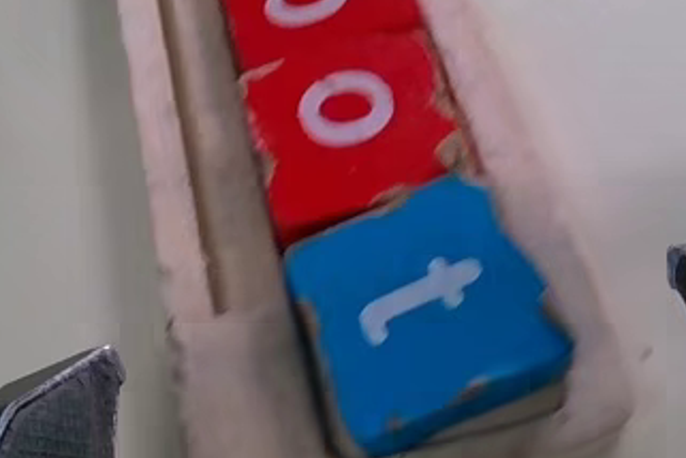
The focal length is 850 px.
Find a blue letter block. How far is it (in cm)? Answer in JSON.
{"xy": [432, 330], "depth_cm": 11.2}
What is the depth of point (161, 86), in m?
0.139
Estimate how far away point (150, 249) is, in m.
0.139
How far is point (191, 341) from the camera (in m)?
0.116
